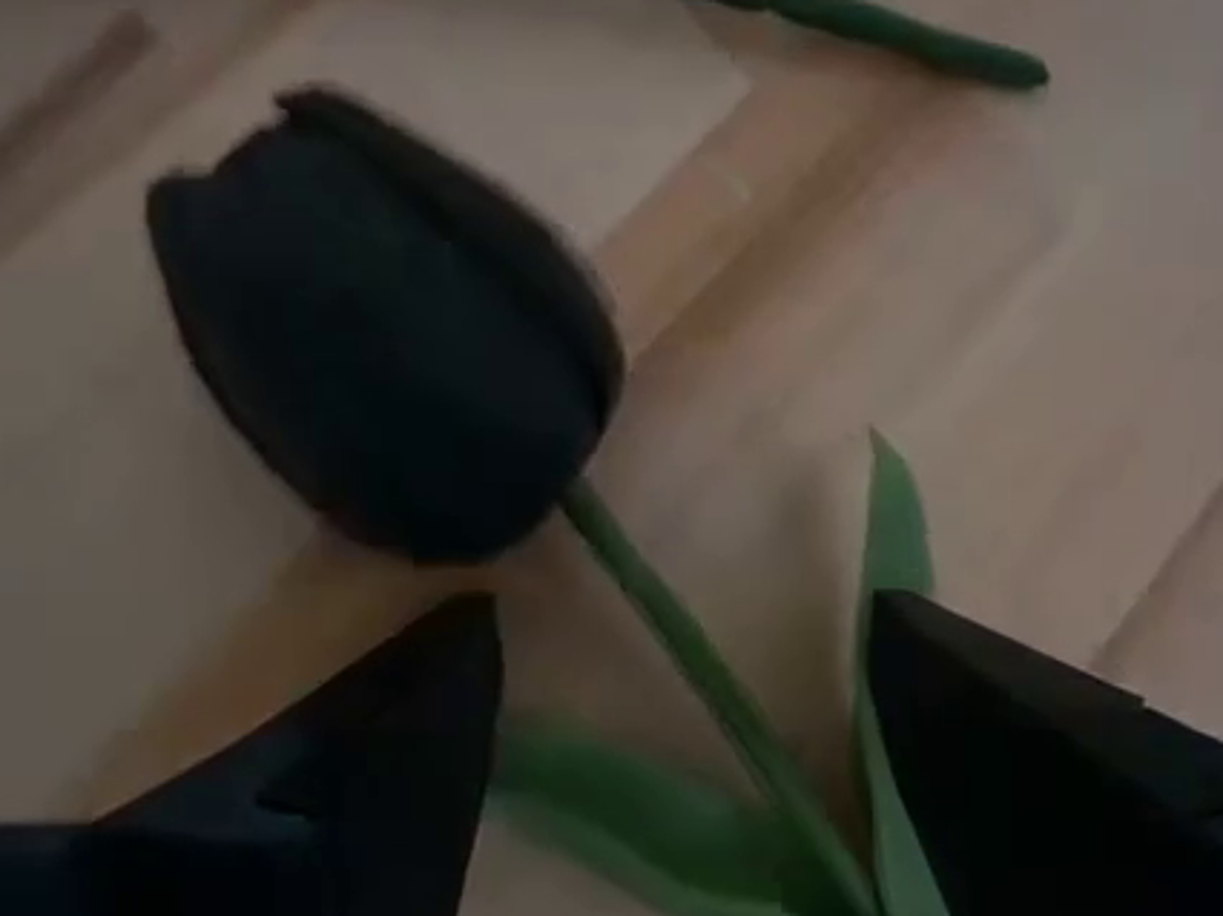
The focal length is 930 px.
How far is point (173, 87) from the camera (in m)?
0.102
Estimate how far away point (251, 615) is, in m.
0.104
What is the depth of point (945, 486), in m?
0.129
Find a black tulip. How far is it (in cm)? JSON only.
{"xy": [383, 323], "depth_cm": 8.2}
